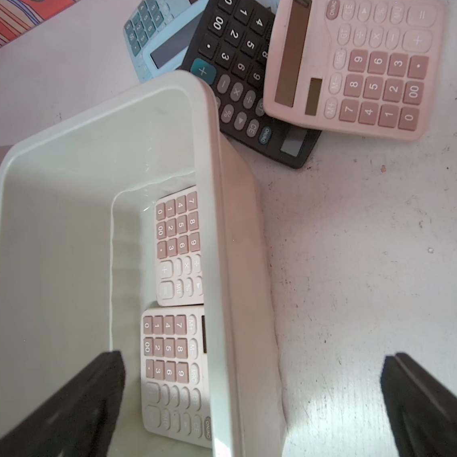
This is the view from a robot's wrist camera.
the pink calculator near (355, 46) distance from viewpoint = 25 centimetres
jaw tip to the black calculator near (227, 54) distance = 26 centimetres
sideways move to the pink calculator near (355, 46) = right 9 centimetres
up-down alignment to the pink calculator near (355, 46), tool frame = up 11 centimetres
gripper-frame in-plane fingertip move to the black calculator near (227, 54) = left 3 centimetres, up 10 centimetres
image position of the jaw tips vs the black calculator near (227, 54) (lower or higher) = lower
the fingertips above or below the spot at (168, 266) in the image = below
